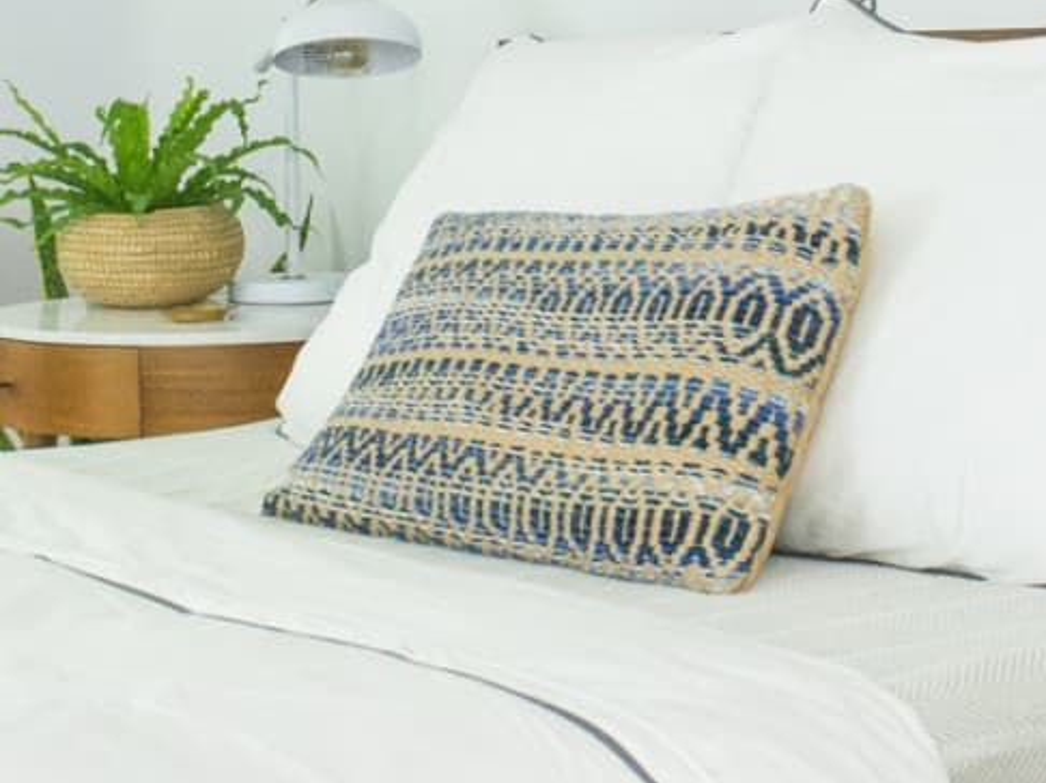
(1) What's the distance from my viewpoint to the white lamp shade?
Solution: 422 cm.
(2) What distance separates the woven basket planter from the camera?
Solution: 444 cm.
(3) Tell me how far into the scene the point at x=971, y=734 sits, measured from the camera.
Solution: 269 cm.
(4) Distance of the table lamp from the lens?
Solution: 437 cm.
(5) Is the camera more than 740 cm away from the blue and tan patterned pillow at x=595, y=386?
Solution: Nope.
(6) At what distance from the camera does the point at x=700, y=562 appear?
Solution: 301 cm.
